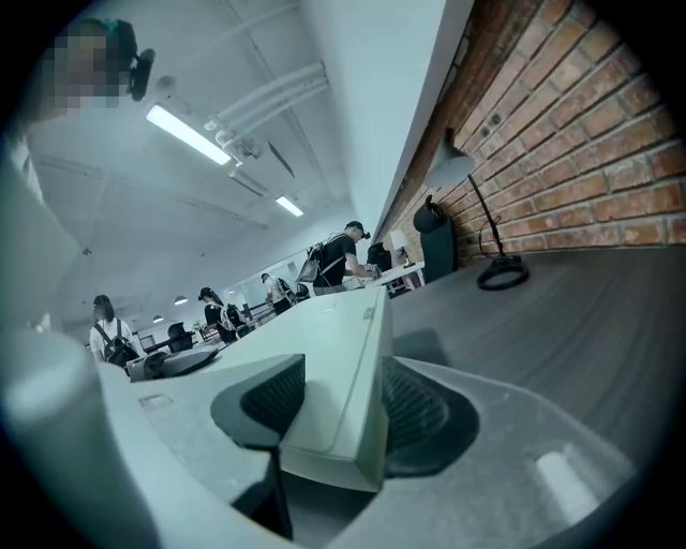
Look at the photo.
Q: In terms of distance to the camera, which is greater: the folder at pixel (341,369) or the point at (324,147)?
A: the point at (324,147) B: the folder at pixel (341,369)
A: A: the point at (324,147)
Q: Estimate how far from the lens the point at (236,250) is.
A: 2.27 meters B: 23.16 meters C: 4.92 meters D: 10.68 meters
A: C: 4.92 meters
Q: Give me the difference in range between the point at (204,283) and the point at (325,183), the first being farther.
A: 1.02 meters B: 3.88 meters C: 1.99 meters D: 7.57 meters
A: A: 1.02 meters
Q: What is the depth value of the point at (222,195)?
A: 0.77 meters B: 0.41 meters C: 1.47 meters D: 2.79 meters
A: D: 2.79 meters
